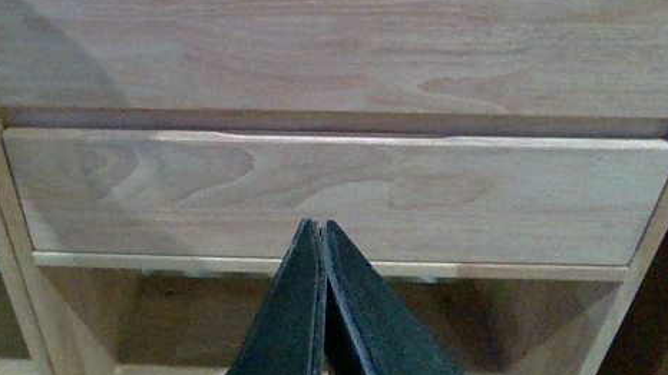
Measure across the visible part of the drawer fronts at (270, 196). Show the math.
True size ≈ 55.4 cm
Edge pixels: (19, 192), (654, 203)
Size in pixels = √((654 - 19)² + (203 - 192)²) = 635 px
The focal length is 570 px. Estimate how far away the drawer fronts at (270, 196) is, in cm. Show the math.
Distance = focal length × true size / size in pixels = 570 × 55.4 / 635 = 49.7 cm
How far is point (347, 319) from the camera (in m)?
0.076
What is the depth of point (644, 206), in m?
0.487
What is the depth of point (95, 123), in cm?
47.5
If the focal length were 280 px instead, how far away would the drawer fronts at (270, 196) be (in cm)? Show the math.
Distance = focal length × true size / size in pixels = 280 × 55.4 / 635 = 24.4 cm
